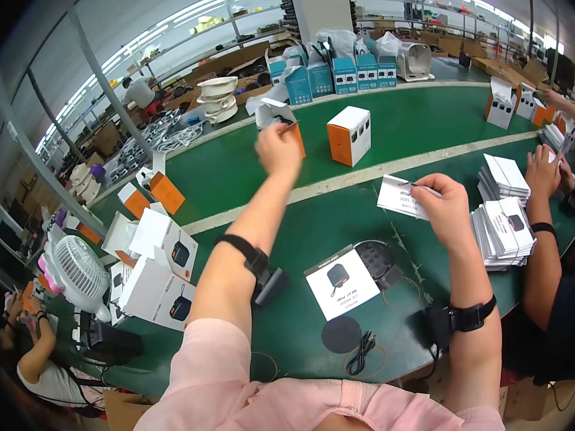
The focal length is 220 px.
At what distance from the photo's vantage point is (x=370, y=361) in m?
0.271

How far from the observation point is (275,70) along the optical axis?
79.8 cm

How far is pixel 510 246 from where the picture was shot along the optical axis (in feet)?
0.707

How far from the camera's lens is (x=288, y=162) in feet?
1.170

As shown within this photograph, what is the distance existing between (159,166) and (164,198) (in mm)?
91

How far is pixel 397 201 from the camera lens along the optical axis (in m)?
0.287

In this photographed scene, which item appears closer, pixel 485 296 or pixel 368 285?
pixel 485 296

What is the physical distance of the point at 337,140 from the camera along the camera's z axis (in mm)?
479

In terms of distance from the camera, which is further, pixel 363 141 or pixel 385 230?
pixel 363 141

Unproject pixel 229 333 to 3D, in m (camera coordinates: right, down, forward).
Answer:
(-0.063, 0.123, 0.203)

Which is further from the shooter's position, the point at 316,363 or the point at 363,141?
the point at 363,141

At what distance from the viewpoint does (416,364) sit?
0.245 metres

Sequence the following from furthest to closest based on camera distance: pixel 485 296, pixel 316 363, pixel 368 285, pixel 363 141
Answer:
1. pixel 363 141
2. pixel 368 285
3. pixel 316 363
4. pixel 485 296

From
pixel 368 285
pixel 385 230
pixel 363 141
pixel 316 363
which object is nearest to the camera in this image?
pixel 316 363

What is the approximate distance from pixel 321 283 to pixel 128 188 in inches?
24.80

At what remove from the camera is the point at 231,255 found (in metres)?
0.280

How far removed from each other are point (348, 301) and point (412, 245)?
16.2 centimetres

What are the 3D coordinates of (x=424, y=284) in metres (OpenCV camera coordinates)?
(0.232, 0.119, 0.311)

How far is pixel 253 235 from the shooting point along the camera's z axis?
30.4 cm

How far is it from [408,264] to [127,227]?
56.5cm

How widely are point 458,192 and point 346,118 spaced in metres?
0.313

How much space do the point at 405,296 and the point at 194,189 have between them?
780 millimetres

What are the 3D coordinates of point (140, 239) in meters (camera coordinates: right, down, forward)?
(-0.275, 0.044, 0.345)
